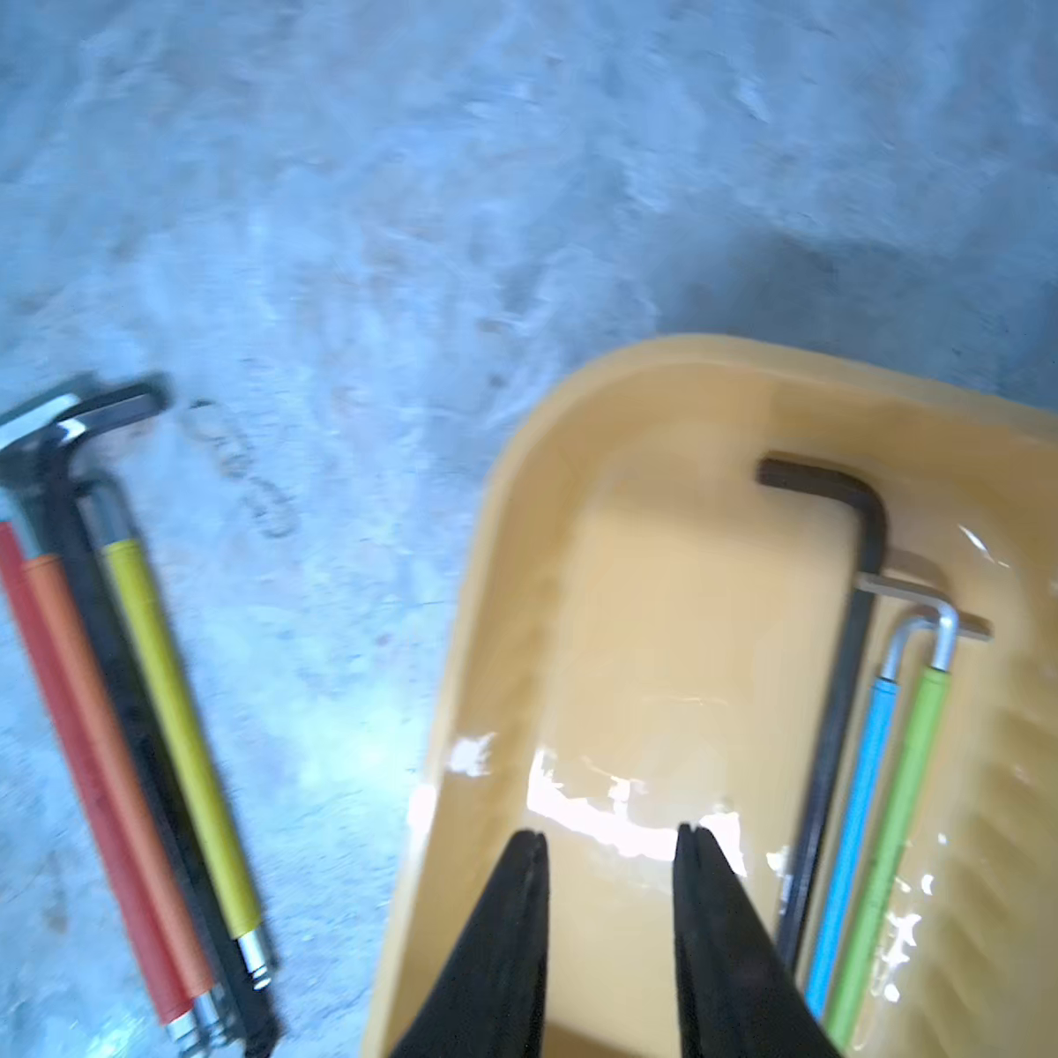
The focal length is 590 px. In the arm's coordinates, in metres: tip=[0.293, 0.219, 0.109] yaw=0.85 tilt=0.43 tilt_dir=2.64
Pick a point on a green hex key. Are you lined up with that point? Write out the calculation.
Green hex key: pixel (900, 821)
Where the gripper would land: (624, 676)
Gap right in the picture ≈ 0.085 m
Gap up in the picture ≈ -0.036 m
Picture right, in the arm's axes = (cos(yaw), sin(yaw)) = (cos(0.85), sin(0.85)) = (0.660, 0.751)
Picture up, in the arm's axes = (-sin(yaw), cos(yaw)) = (-0.751, 0.660)
Move = gap right × picture right + gap up × picture up = 0.085 × (0.660, 0.751) + (-0.036) × (-0.751, 0.660) = (0.083, 0.040) m
New position = tip + move = (0.293, 0.219) + (0.083, 0.040) = (0.376, 0.259) m
Distance to move = √(0.083² + 0.040²) = 0.092 m
Lined up (within 0.02 m)? 0.092 ≥ 0.02, so no
